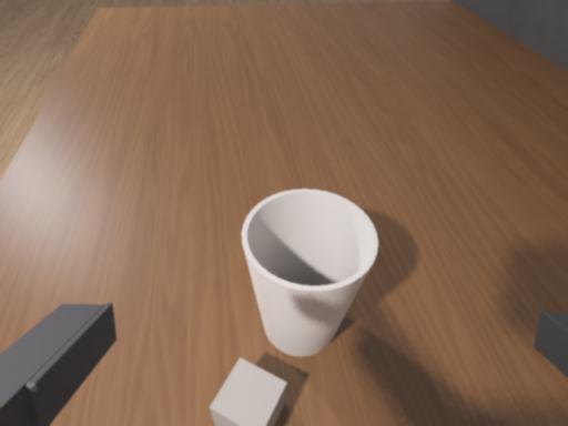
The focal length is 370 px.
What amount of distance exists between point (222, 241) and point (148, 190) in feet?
0.391

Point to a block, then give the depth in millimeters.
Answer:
(249, 397), 235 millimeters

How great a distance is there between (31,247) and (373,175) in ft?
1.226

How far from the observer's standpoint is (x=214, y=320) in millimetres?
312

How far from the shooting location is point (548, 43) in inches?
28.64

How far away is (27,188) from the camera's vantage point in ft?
1.383

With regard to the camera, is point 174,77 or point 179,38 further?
point 179,38

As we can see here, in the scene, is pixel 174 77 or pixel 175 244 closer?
pixel 175 244

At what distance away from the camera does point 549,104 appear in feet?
1.965

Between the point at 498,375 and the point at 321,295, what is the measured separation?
0.179 meters

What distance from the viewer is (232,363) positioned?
28.7 cm

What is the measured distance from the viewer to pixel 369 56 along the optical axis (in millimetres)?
718

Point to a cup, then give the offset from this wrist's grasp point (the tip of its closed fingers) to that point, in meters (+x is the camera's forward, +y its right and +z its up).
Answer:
(307, 256), offset (0.210, 0.009, -0.008)

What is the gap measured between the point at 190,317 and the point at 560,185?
0.453 m

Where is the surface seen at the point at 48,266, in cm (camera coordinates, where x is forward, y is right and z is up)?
(34.6, -21.8, -5.0)

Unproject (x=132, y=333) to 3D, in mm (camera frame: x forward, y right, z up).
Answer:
(302, -122, -97)

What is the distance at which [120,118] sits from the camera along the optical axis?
532mm

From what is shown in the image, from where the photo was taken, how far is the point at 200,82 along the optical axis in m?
0.618
